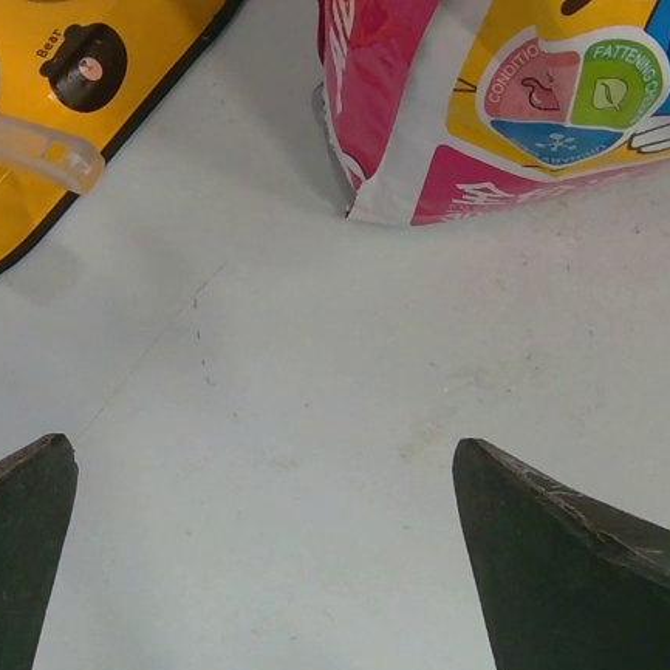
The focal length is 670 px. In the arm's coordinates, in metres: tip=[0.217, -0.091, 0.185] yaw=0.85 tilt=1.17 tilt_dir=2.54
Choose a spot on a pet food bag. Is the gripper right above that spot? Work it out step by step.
Pet food bag: at (502, 101)
Spot straight below the gripper: (367, 508)
Offset right in the image ≈ 0.067 m
Offset up in the image ≈ 0.124 m
Image right, in the arm's axes = (cos(yaw), sin(yaw)) = (cos(0.85), sin(0.85)) = (0.660, 0.751)
Image up, in the arm's axes = (-sin(yaw), cos(yaw)) = (-0.751, 0.660)
Move = offset right × image right + offset up × image up = 0.067 × (0.660, 0.751) + 0.124 × (-0.751, 0.660) = (-0.049, 0.132) m
Target = tip + move = (0.217, -0.091) + (-0.049, 0.132) = (0.168, 0.041) m
Distance to move = √((-0.049)² + 0.132²) = 0.141 m
Lined up (within 0.02 m)? 0.141 ≥ 0.02, so no
